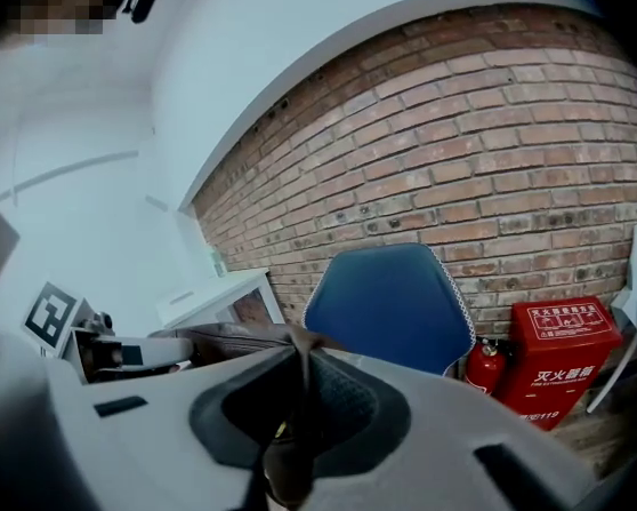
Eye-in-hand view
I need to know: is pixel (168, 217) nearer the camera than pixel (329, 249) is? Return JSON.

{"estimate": false}

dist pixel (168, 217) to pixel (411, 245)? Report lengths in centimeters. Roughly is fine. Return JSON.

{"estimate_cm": 171}

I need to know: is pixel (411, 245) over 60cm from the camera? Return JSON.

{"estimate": false}

